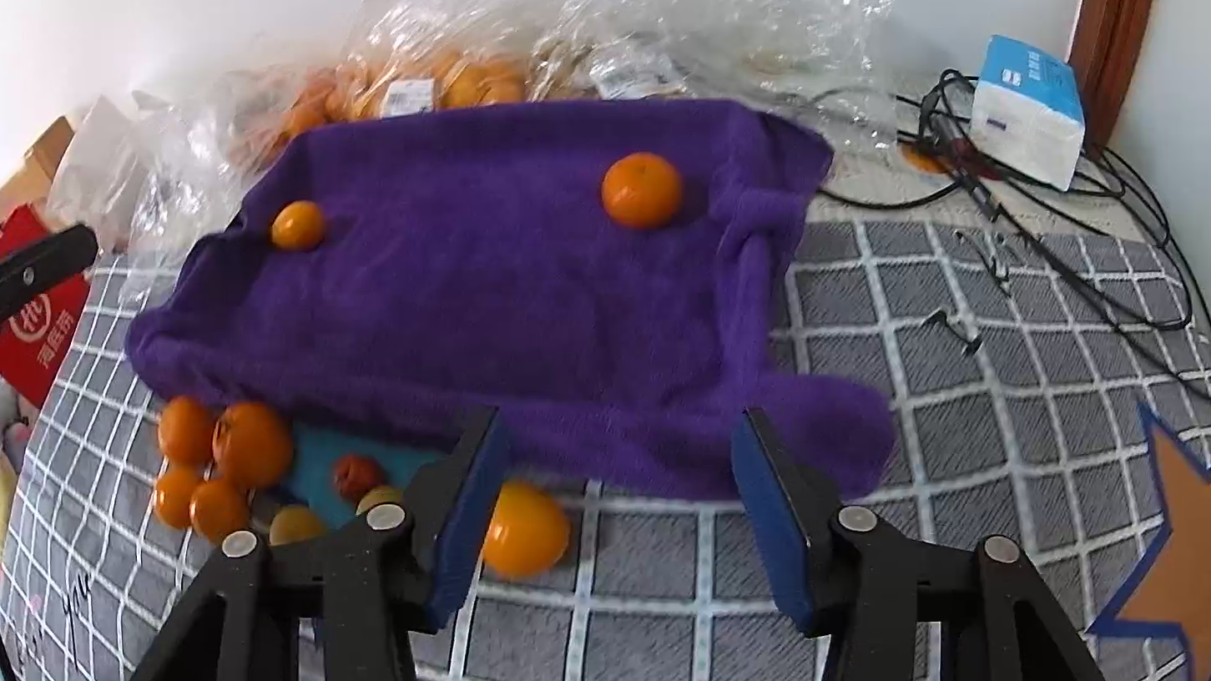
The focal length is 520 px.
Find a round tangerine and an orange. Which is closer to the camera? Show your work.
Round tangerine: pixel (254, 441), depth ≈ 17.9 cm
Orange: pixel (643, 188), depth ≈ 25.1 cm
Compare the depths: 17.9 < 25.1
Closer to the camera: round tangerine
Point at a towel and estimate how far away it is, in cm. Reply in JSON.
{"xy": [471, 271], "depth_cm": 26.1}
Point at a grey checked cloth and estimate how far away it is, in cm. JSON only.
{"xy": [648, 674], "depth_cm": 13.7}
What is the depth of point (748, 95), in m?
0.330
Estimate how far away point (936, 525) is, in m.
0.152
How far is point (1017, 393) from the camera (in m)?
0.177
